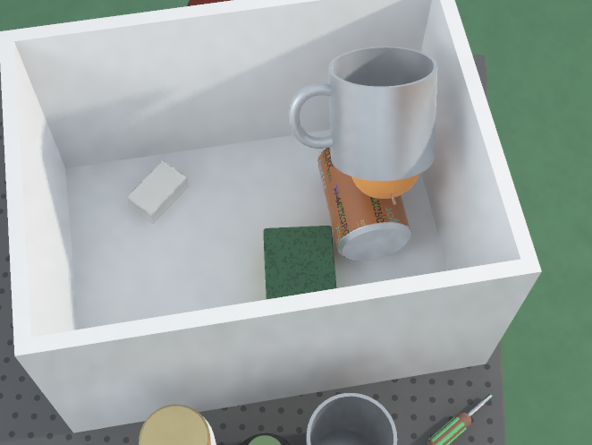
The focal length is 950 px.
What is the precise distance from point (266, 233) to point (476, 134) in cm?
24.8

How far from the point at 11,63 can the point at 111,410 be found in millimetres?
316

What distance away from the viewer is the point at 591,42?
79.32 inches

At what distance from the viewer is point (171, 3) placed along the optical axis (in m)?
2.048

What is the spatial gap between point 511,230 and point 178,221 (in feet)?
1.243

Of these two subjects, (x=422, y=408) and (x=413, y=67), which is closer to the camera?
(x=413, y=67)

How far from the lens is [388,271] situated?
3.158 feet

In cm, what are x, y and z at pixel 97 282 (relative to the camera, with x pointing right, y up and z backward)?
(-20.1, -6.0, -95.2)

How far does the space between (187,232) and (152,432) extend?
278 mm

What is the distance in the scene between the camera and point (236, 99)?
956mm

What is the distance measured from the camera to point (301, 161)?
1.020 metres

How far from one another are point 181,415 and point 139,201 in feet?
0.938

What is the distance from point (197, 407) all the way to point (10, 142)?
0.979 feet

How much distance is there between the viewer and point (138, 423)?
891 millimetres

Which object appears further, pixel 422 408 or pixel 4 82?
pixel 422 408

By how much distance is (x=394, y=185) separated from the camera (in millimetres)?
871

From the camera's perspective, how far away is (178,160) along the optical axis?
1.018 meters

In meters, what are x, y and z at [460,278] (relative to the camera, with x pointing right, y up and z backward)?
(0.126, -0.042, -0.723)

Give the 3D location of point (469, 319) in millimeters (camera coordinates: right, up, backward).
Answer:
(145, -81, -796)

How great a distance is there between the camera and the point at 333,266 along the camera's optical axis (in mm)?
931
